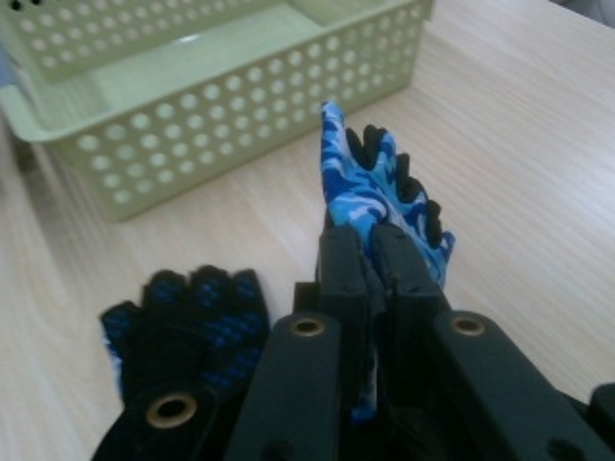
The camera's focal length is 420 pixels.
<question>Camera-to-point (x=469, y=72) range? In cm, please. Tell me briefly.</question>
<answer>Looks like 37.0 cm.</answer>
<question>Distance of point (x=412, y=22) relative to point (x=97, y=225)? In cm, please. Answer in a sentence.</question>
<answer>My estimate is 26.6 cm.</answer>
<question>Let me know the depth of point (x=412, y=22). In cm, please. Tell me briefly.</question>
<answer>About 30.2 cm from the camera.</answer>
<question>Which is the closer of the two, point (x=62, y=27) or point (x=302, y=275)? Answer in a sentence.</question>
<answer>Point (x=302, y=275) is nearer the lens.</answer>
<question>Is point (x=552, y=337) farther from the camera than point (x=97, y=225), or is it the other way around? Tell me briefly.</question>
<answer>Farther: point (x=97, y=225)</answer>
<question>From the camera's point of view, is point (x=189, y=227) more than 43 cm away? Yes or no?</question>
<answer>no</answer>
